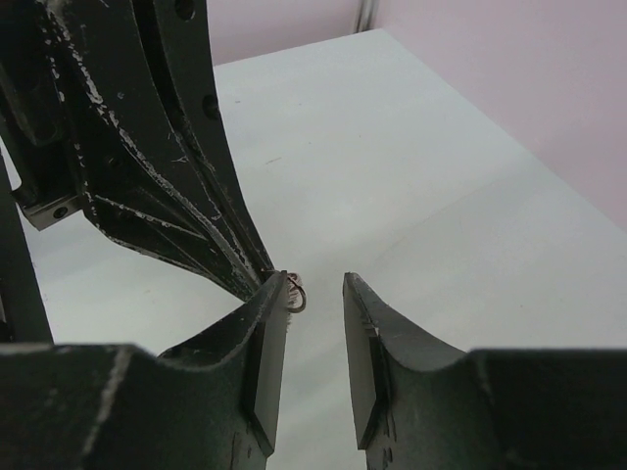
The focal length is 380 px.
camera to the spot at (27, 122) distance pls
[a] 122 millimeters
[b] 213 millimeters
a

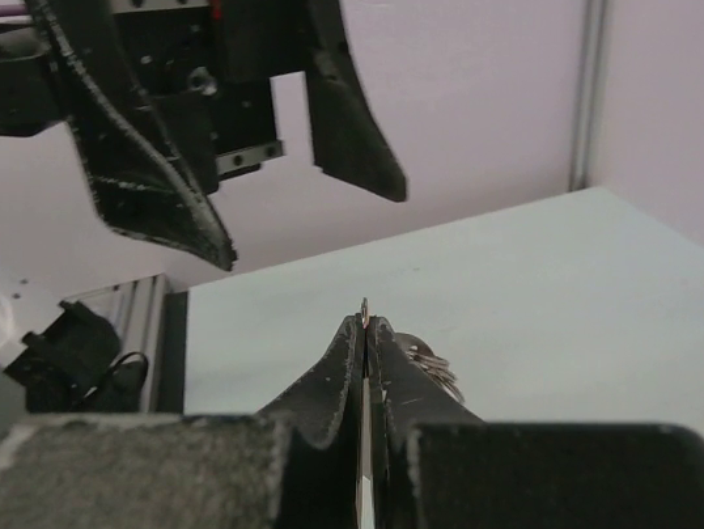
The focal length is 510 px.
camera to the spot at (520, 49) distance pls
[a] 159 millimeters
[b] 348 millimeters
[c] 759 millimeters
c

